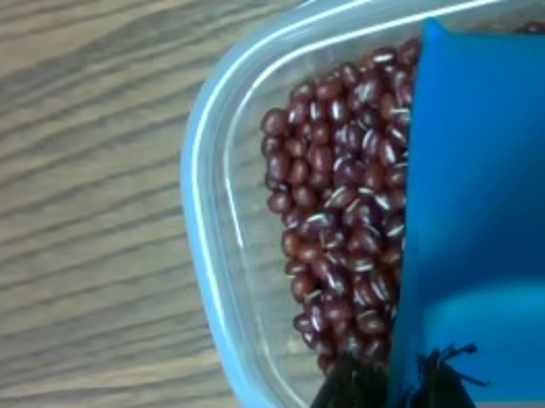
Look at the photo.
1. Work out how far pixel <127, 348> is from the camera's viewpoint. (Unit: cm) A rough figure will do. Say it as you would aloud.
twenty-five centimetres
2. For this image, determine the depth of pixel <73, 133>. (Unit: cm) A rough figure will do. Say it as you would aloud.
twenty-five centimetres
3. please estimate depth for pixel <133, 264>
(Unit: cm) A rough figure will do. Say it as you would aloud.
twenty-five centimetres
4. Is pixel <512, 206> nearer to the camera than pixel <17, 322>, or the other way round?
pixel <512, 206>
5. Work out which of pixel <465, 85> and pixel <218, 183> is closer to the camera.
pixel <465, 85>
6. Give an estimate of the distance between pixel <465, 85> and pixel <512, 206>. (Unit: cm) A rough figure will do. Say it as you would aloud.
three centimetres
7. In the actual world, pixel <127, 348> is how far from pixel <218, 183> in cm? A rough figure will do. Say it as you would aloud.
eleven centimetres
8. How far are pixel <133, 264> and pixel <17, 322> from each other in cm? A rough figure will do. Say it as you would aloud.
five centimetres
